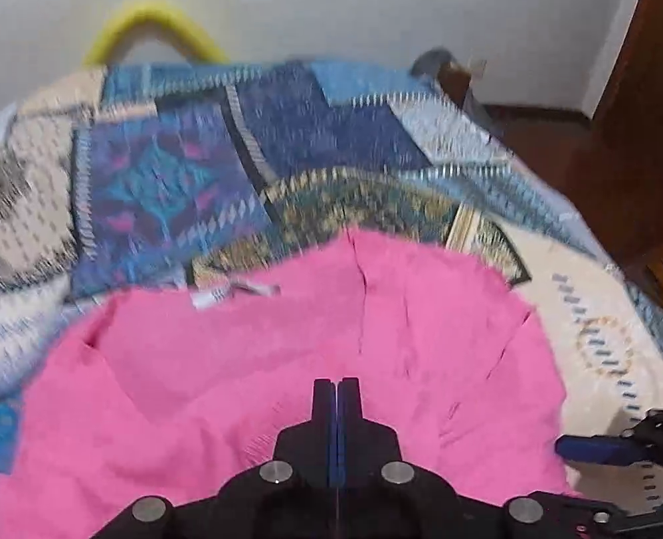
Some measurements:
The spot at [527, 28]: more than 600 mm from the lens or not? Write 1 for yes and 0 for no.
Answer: 1
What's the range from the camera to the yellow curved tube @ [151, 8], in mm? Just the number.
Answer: 948
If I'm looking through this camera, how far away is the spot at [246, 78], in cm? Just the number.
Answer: 51.9
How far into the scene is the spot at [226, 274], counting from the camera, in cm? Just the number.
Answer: 27.3
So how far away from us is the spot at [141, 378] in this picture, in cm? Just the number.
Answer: 20.3
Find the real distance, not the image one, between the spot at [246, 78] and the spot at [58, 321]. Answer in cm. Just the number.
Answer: 40.5
